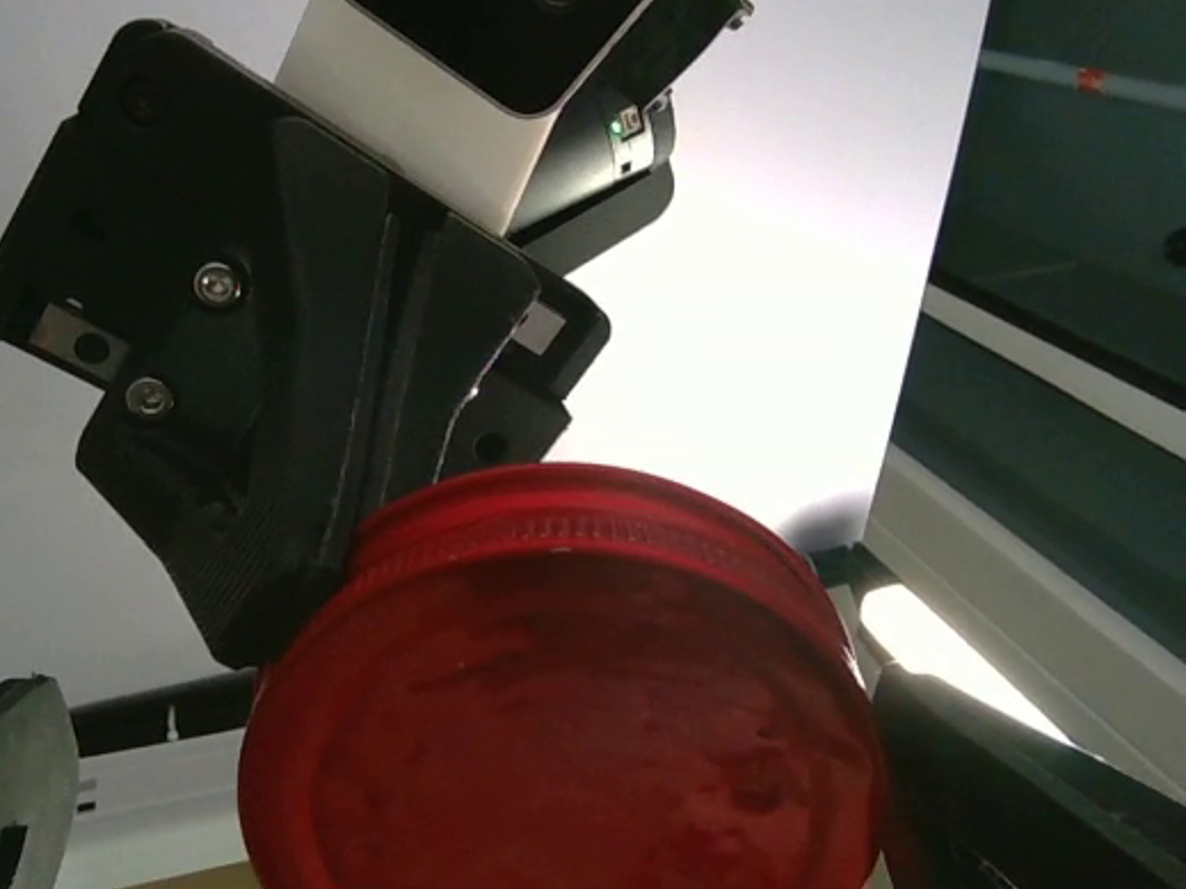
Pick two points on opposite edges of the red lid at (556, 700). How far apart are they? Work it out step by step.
Physical span ≈ 5.6 cm
Opposite edges: (259, 699), (867, 703)
Span in the image = √((867 - 259)² + (703 - 699)²) = 608 px
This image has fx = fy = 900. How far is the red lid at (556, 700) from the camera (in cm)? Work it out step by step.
Distance from the camera = focal length × physical span / span in the image = 900 × 5.6 / 608 = 8.3 cm
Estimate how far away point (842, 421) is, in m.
0.871
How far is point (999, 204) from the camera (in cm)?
257.2
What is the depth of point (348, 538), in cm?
8.8
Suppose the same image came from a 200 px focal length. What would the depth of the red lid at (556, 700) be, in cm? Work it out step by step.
Distance from the camera = focal length × physical span / span in the image = 200 × 5.6 / 608 = 1.8 cm
